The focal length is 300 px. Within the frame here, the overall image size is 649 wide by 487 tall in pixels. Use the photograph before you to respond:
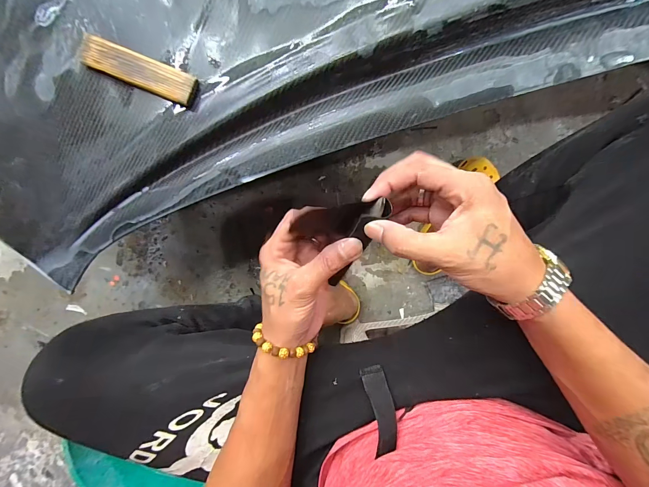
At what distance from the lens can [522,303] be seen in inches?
8.50

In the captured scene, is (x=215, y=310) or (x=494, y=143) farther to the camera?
(x=494, y=143)

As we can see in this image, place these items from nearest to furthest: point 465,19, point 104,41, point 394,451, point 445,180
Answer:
point 445,180 → point 394,451 → point 465,19 → point 104,41

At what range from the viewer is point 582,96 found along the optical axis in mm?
610

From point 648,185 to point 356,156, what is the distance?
0.497 metres

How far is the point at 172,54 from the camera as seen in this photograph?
374 mm

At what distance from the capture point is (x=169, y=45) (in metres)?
0.374

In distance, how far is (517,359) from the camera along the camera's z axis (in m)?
0.305

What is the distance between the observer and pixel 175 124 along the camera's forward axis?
1.257ft

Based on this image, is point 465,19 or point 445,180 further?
point 465,19

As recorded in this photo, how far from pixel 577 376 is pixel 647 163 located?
172 millimetres

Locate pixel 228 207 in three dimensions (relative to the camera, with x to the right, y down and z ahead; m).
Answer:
(-0.227, -0.086, 0.714)

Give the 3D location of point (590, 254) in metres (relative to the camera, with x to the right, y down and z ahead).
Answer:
(0.233, 0.009, 0.263)

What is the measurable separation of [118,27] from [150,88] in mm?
88

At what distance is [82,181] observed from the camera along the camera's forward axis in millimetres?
409

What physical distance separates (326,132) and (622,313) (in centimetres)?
33.9

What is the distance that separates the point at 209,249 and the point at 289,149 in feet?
1.420

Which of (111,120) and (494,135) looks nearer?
(111,120)

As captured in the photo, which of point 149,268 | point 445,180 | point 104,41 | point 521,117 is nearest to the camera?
point 445,180

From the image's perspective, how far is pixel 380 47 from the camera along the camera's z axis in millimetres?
347

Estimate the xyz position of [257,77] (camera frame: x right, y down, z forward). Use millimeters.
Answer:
(-82, -204, 369)

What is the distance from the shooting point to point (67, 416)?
0.305 metres

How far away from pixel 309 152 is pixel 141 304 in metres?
0.623
